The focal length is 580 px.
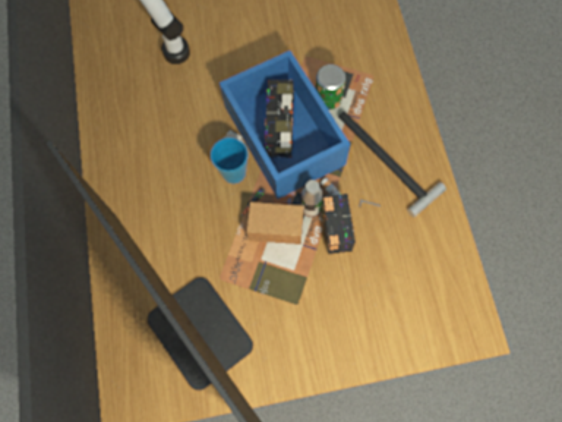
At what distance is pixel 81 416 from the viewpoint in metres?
1.17

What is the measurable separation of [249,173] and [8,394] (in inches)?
53.73

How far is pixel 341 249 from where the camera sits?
1370 millimetres

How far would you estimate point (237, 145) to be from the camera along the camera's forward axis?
1.41m

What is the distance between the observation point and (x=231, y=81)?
1.43m

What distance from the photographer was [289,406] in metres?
2.10

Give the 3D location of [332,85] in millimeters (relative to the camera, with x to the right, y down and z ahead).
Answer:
(130, -313, 1429)

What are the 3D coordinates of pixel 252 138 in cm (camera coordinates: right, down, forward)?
(-6.7, -17.3, 137.3)

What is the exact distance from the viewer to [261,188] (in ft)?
4.75

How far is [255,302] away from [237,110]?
1.519 feet

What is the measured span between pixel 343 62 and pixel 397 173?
1.203 ft

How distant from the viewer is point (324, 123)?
143.6 cm

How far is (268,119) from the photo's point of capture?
4.642 ft
